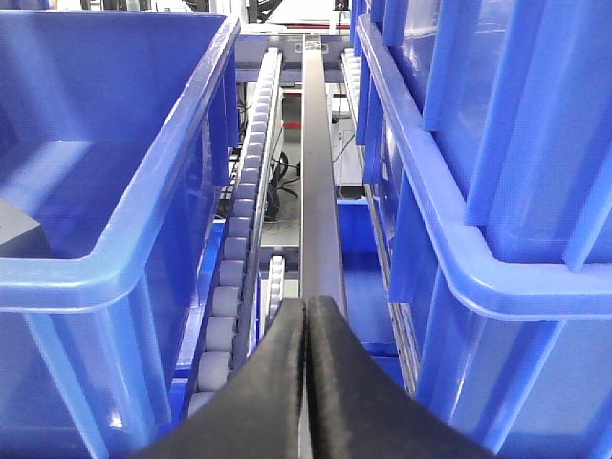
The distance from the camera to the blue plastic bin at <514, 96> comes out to 0.183 m.
